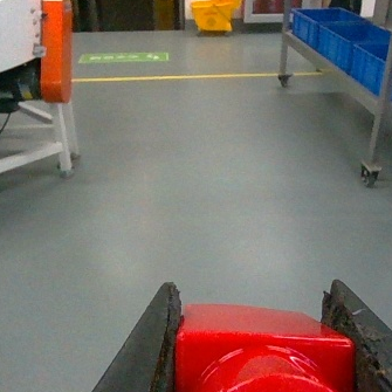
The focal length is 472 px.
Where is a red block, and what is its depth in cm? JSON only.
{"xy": [266, 371], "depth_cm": 6.9}
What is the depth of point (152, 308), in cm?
8.0
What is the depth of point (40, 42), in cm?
186.3
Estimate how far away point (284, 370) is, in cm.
7.0
